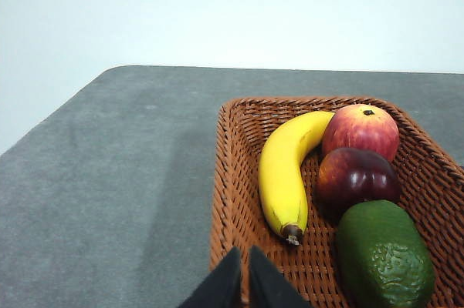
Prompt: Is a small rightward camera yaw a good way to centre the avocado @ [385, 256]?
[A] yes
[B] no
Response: [A] yes

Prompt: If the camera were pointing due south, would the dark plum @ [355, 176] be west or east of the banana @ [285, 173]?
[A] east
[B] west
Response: [B] west

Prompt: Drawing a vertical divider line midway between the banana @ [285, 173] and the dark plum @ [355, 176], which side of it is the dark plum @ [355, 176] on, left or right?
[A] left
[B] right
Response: [B] right

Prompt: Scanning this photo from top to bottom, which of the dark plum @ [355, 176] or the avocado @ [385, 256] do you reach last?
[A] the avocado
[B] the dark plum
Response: [A] the avocado

